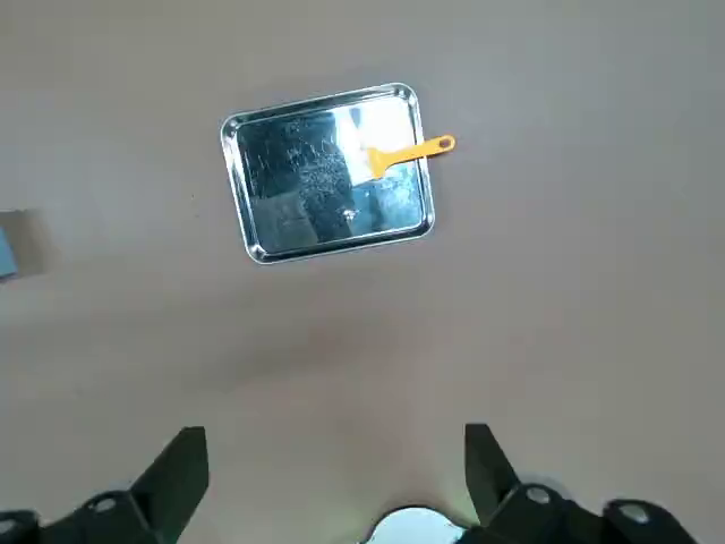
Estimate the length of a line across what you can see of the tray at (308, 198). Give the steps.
Actual span: about 20.6 cm
Edge pixels: (315, 99), (344, 249)
Span in the image = sqrt((344 - 315)^2 + (249 - 99)^2) = 153 px
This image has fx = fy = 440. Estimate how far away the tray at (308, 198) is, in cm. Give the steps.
Depth = focal length * actual span / span in the image = 440 * 20.6 / 153 = 59.2 cm
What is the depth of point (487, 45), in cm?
56.9
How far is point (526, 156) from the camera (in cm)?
59.5
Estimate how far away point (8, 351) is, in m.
0.673
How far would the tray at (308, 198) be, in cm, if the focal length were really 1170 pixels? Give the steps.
Depth = focal length * actual span / span in the image = 1170 * 20.6 / 153 = 157.5 cm
